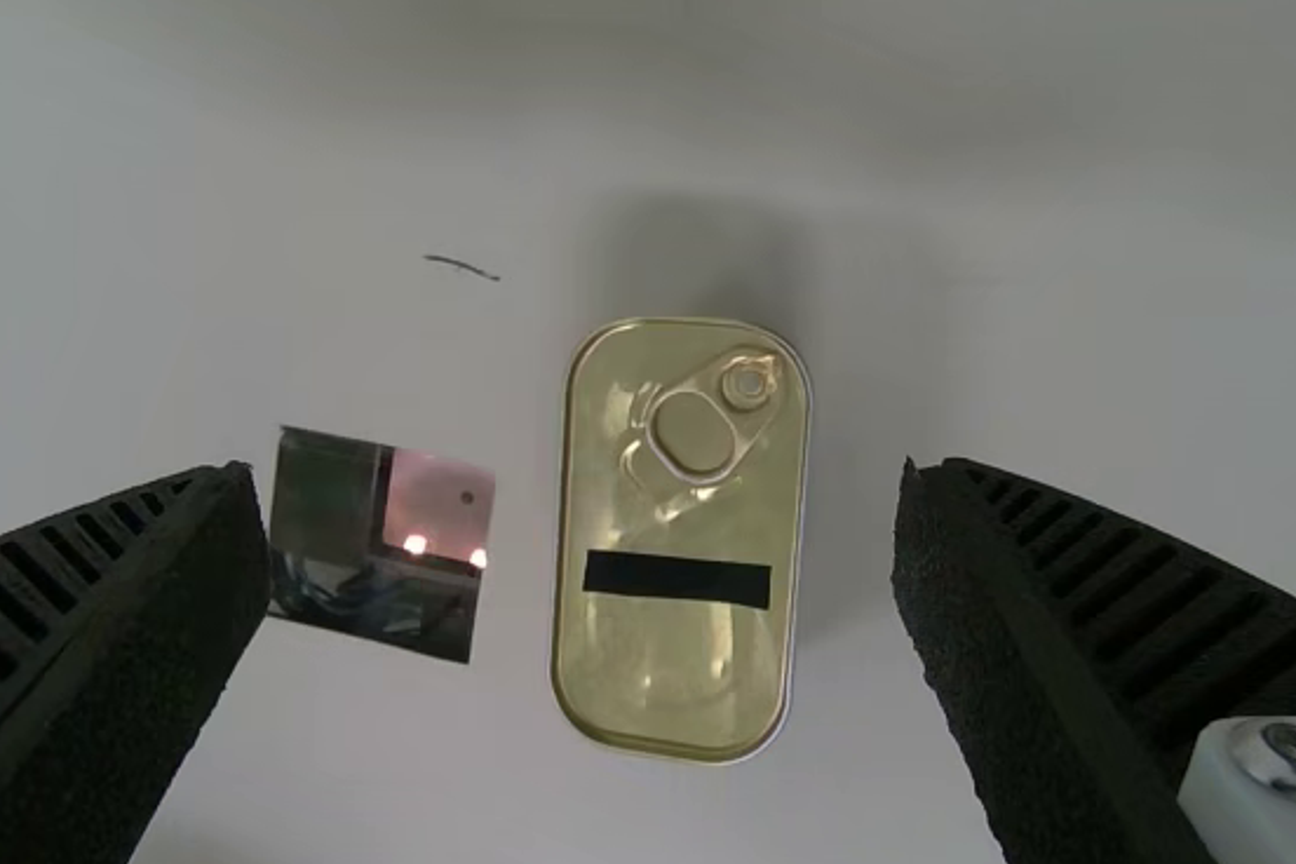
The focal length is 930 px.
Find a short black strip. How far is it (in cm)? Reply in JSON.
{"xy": [616, 571], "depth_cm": 20.8}
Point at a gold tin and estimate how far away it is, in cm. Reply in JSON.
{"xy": [684, 447], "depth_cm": 20.1}
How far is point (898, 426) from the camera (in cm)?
24.2
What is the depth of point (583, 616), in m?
0.210
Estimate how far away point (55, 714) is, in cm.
7.1
